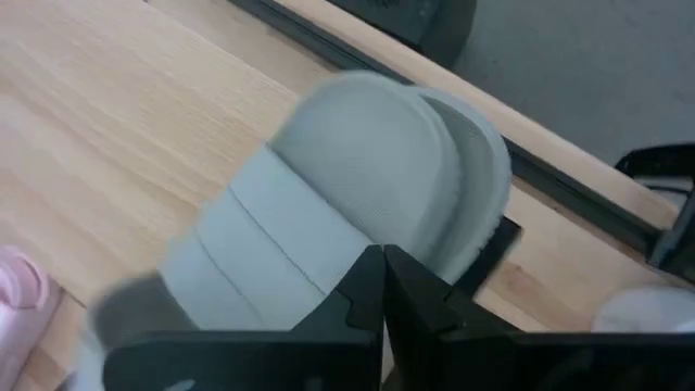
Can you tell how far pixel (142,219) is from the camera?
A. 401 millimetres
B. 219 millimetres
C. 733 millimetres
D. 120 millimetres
A. 401 millimetres
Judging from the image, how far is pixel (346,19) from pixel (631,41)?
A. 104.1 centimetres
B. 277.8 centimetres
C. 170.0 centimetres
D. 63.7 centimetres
A. 104.1 centimetres
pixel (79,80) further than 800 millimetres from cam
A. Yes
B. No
B. No
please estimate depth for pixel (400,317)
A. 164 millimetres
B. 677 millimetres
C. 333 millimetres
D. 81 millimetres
D. 81 millimetres
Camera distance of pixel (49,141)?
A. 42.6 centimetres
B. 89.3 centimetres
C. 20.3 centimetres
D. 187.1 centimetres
A. 42.6 centimetres
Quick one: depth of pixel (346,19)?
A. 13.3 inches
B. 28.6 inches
A. 13.3 inches
